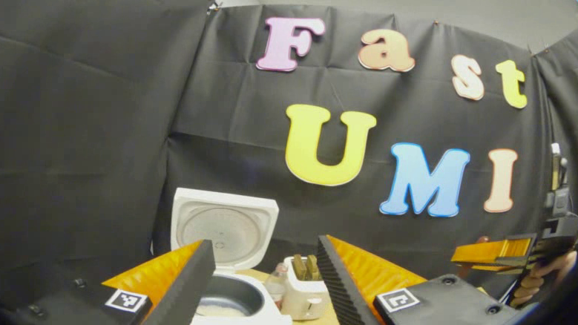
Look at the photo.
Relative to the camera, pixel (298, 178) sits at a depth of 94.9 centimeters.
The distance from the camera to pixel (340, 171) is 92.4 centimeters.
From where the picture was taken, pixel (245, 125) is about 99.6 centimeters away.
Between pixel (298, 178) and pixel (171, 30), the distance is 97.0 centimeters.
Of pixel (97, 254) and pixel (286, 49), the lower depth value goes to pixel (97, 254).
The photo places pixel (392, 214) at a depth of 89.0 centimeters.
